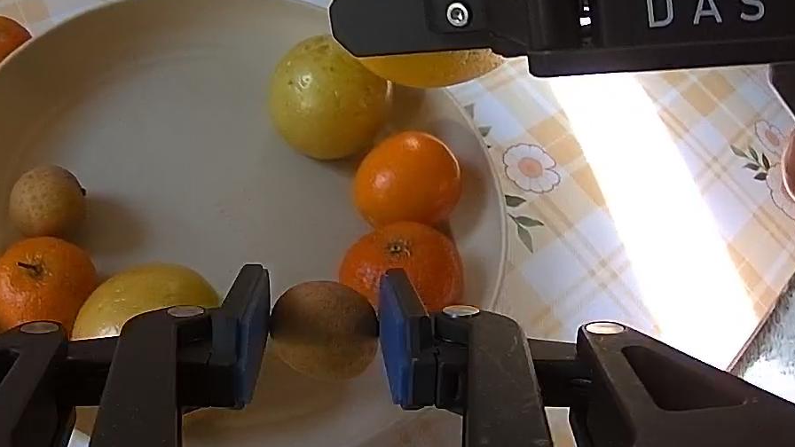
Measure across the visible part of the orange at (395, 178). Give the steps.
Real size ≈ 3.7 cm
Opposite edges: (354, 179), (460, 177)
Size in the image = √((460 − 354)² + (179 − 177)²) = 106 px
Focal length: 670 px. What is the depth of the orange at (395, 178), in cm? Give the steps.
Depth = focal length × real size / size in the image = 670 × 3.7 / 106 = 23.4 cm
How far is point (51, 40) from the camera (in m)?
0.246
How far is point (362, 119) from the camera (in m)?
0.239
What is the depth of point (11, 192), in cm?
21.7
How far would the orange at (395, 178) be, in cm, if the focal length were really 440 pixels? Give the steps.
Depth = focal length × real size / size in the image = 440 × 3.7 / 106 = 15.4 cm
